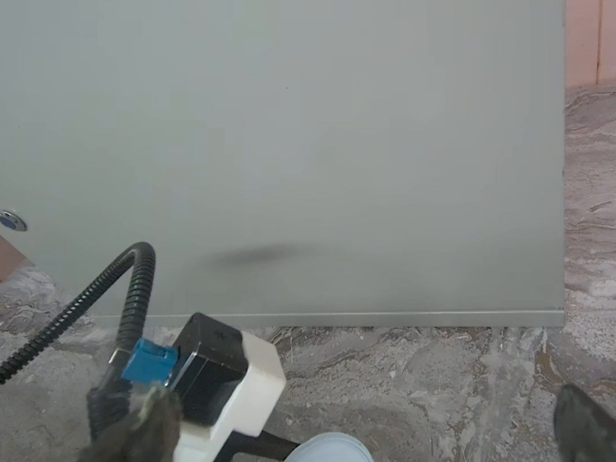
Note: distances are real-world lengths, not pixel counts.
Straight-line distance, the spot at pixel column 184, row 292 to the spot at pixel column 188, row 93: 232 millimetres.
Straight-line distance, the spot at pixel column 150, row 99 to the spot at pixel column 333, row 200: 132 millimetres.
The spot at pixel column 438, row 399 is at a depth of 300 millimetres.
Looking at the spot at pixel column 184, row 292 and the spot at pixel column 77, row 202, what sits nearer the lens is the spot at pixel column 77, row 202.
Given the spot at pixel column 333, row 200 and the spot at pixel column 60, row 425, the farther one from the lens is the spot at pixel column 60, row 425.
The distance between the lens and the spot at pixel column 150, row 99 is 257 millimetres.
